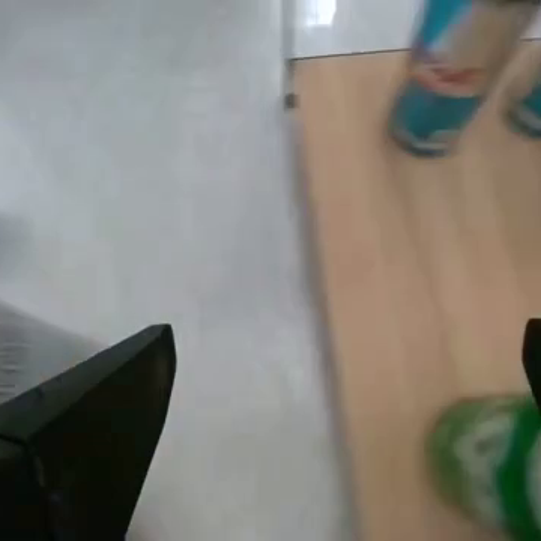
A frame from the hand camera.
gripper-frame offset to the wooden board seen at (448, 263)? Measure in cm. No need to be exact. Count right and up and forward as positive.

[8, -4, 18]

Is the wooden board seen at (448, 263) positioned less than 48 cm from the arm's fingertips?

Yes.

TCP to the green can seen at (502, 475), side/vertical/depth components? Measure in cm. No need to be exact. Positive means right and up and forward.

[6, -7, 4]

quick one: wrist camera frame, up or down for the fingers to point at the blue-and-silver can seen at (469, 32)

up

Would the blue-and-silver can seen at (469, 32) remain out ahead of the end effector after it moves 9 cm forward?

Yes.

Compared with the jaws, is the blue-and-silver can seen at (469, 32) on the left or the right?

right

